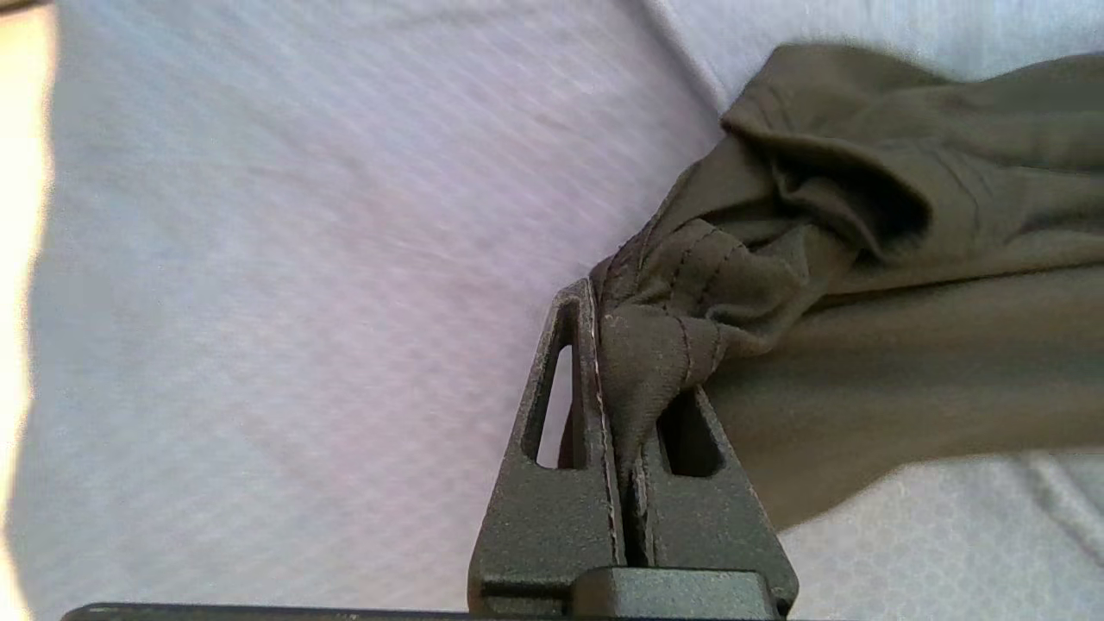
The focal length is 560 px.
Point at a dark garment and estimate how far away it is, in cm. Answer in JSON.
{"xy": [856, 277], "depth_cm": 15.2}
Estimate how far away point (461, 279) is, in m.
0.189
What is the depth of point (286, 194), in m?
0.186
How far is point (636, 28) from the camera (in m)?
0.194
